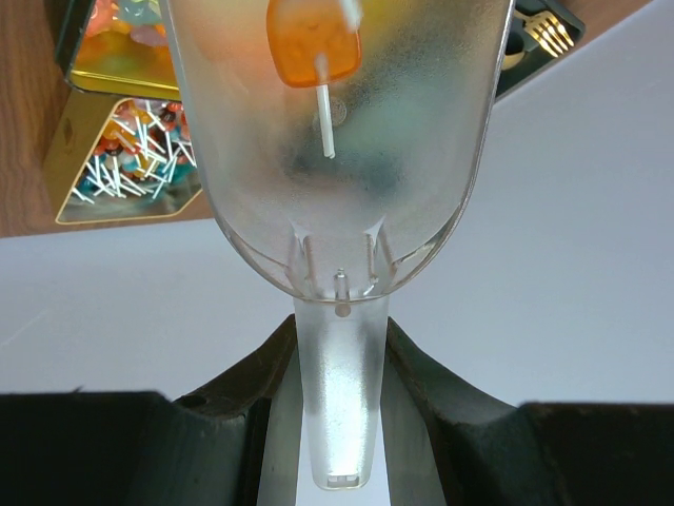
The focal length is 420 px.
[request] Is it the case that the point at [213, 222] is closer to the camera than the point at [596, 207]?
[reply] No
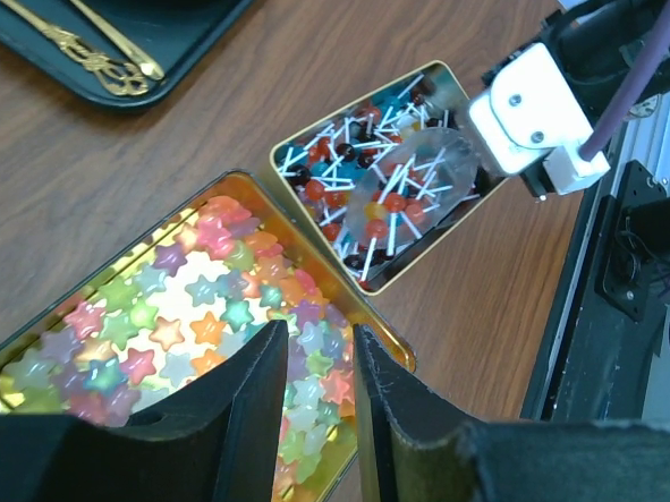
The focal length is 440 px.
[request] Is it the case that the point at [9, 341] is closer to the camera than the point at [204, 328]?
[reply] Yes
